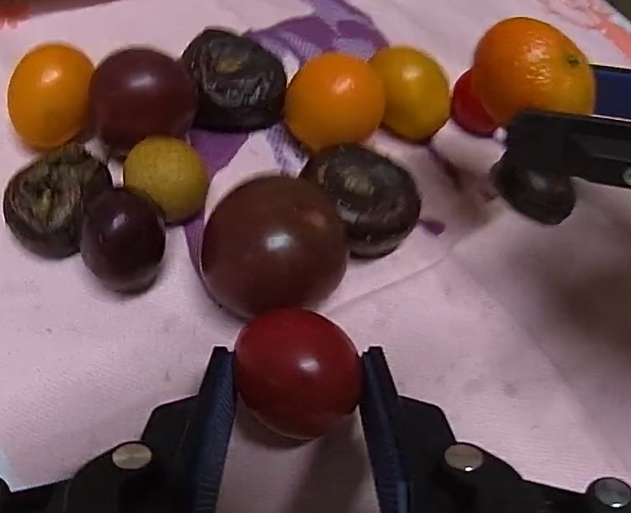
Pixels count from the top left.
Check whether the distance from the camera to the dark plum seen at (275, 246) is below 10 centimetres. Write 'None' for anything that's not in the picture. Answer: Nope.
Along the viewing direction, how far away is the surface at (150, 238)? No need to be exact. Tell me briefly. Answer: The depth is 13 centimetres.
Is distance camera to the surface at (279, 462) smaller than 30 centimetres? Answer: Yep.
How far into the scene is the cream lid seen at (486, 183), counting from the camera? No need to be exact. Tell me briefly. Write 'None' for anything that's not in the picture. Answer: None
